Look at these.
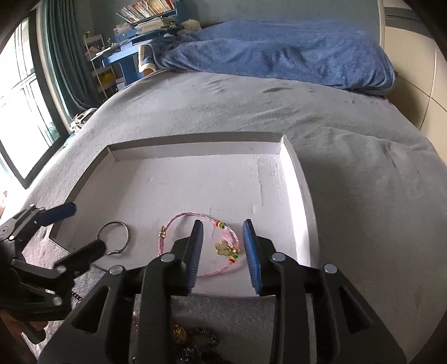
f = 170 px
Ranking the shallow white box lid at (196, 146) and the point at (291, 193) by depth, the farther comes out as the shallow white box lid at (196, 146).
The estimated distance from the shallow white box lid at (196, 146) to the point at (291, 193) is 144 mm.
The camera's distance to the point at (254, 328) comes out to 101 mm.
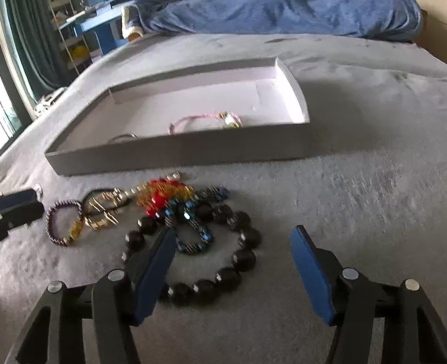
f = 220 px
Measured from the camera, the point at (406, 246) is 111 mm away.
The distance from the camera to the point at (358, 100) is 250 mm.
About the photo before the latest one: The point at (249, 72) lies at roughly 682 mm from the camera.
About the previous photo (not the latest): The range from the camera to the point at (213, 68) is 724 mm.
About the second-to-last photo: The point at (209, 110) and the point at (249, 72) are 499 mm apart.
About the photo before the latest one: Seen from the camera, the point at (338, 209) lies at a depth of 167 mm.
